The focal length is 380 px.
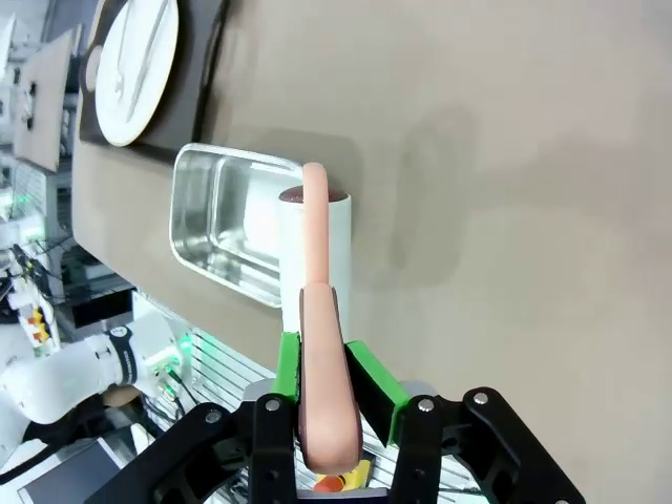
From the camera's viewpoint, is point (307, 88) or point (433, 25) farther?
point (307, 88)

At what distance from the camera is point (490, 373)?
29.7 cm

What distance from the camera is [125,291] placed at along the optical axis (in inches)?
78.53

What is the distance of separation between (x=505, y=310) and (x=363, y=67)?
23.9 cm

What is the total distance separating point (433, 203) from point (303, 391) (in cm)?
22.3

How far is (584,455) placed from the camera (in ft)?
0.842

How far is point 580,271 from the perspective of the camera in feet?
0.810

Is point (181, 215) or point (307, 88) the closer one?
point (307, 88)

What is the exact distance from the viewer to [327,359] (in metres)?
0.127

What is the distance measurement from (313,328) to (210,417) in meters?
0.056

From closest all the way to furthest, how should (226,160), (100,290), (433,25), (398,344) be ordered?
(433,25), (398,344), (226,160), (100,290)

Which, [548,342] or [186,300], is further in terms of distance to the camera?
[186,300]

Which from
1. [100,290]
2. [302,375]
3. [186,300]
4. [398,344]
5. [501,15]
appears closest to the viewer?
[302,375]

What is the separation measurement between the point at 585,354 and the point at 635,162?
153 mm

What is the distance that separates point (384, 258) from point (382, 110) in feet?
0.422

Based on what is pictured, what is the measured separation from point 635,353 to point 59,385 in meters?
0.795

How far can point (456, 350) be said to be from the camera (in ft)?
1.019

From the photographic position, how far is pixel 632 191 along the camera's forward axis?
21.5 centimetres

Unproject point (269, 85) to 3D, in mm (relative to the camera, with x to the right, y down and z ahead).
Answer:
(-70, -179, 364)

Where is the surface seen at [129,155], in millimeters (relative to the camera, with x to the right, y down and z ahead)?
(-326, -161, 526)

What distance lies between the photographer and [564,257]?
252mm

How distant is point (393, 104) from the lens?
0.302 m

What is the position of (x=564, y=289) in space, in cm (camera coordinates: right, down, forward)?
(17.3, 2.4, 25.5)
